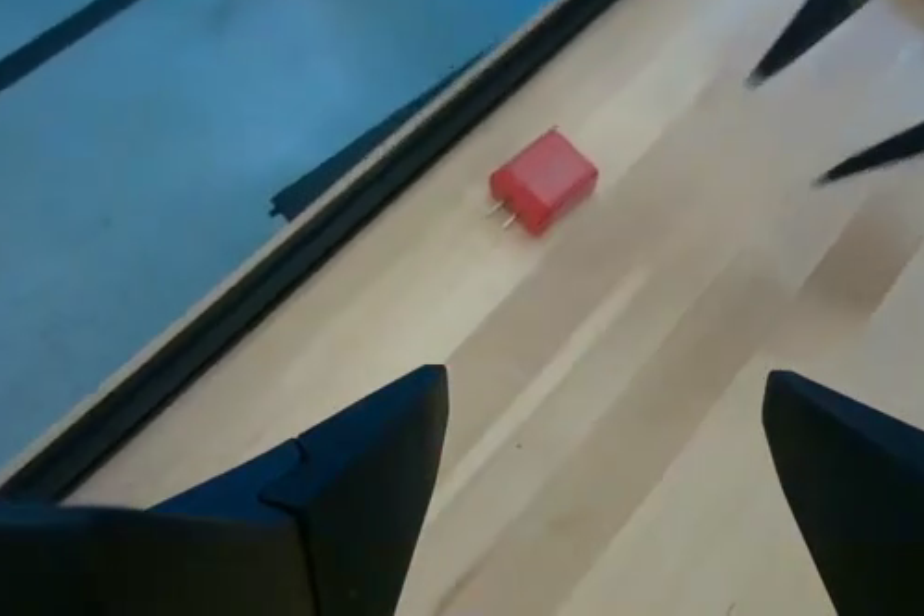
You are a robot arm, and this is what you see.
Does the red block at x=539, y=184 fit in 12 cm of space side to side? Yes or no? Yes
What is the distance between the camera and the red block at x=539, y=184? 0.379 m
